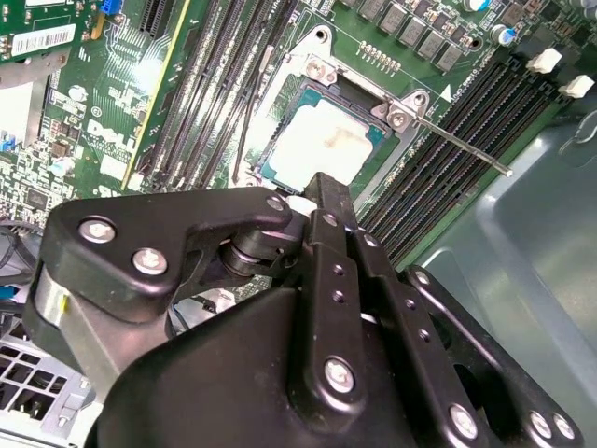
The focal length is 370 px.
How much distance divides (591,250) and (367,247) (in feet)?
0.297

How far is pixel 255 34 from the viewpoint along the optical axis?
0.545 feet

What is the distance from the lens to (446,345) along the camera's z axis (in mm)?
109

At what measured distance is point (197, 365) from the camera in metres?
0.061

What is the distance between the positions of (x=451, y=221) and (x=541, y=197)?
5.1 centimetres

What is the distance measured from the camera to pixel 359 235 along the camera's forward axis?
0.129 meters

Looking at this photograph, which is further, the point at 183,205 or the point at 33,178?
the point at 33,178

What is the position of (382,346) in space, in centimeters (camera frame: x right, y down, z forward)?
(2.0, 3.0, 8.8)

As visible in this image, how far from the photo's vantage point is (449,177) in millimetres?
200

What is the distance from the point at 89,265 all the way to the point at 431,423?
68mm

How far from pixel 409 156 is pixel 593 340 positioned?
0.367 feet

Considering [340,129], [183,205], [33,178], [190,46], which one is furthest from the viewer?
[33,178]

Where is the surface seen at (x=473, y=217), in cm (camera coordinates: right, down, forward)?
(9.9, -0.2, 20.6)

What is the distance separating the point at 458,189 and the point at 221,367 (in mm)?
180

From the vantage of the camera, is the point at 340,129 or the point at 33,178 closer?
the point at 340,129

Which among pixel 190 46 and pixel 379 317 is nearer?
pixel 379 317

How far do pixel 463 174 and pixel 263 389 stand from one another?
0.176 metres

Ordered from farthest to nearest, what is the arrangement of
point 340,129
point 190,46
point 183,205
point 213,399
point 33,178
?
point 33,178 > point 340,129 > point 190,46 > point 183,205 > point 213,399

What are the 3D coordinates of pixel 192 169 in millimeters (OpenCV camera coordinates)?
(-57, -28, 203)

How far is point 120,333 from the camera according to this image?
0.222 feet

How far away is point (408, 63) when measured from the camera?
172mm

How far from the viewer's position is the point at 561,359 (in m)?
0.131

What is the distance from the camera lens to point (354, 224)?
0.138 metres
